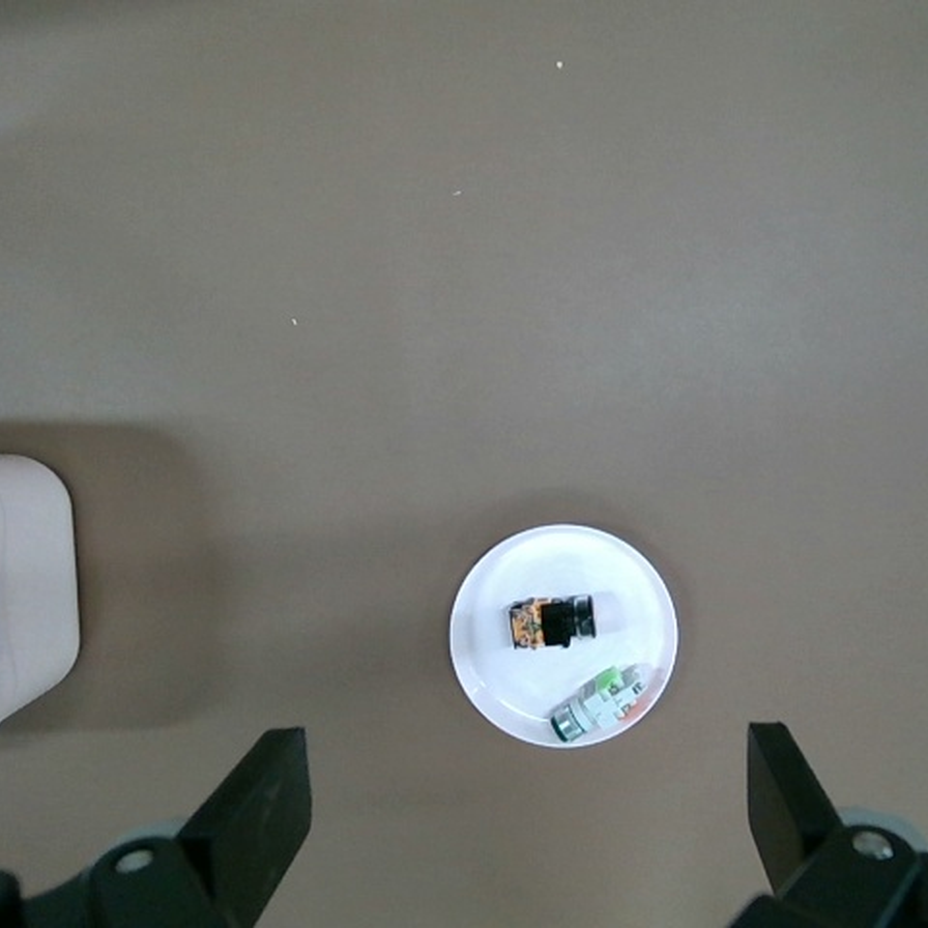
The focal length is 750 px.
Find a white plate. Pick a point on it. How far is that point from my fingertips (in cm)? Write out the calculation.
Where the fingertips would meet: at (527, 739), depth ≈ 16.4 cm
White plate: at (515, 685), depth ≈ 62.2 cm
Ahead = object depth - fingertip depth = 62.2 - 16.4 = 45.8 cm
Right of the fingertips ≈ -4.0 cm
Down from the fingertips ≈ 12.2 cm
Straight-line distance = √(ahead² + right² + down²) = √(45.8² + (-4.0)² + 12.2²) = 47.6 cm
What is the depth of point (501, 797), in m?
0.633
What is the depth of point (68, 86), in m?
0.594
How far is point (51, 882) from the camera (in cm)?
63.9
